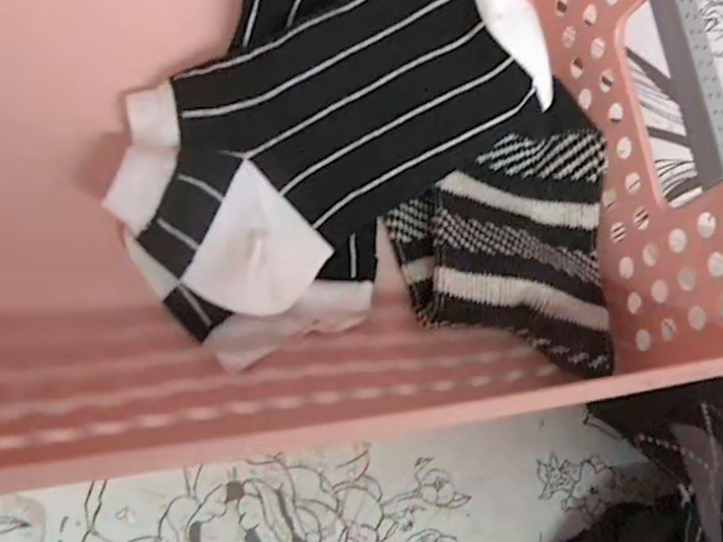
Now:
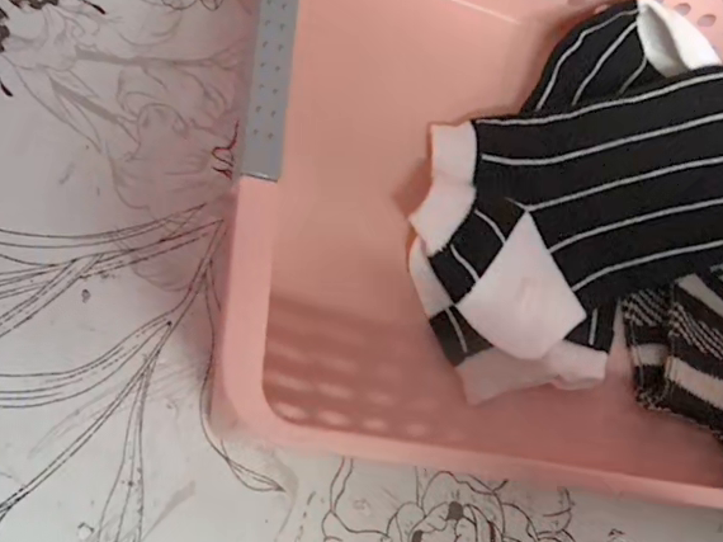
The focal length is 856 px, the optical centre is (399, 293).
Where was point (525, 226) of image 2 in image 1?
[246, 175]
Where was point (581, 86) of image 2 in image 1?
[293, 7]
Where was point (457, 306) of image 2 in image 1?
[183, 281]
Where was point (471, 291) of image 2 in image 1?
[192, 262]
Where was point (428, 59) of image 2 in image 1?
[109, 23]
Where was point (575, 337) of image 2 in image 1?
[329, 275]
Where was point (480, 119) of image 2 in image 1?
[179, 74]
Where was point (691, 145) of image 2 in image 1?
[416, 40]
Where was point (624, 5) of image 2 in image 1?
out of view
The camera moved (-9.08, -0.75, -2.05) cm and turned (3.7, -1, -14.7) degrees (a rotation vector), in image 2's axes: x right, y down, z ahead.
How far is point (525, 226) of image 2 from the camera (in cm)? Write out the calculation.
In image 1: (246, 175)
Lens distortion: small, but non-square pixels can throw off triangulation
Estimated depth ≈ 33.5 cm
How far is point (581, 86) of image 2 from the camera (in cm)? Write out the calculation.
In image 1: (293, 7)
Lens distortion: small, but non-square pixels can throw off triangulation
Estimated depth ≈ 37.1 cm
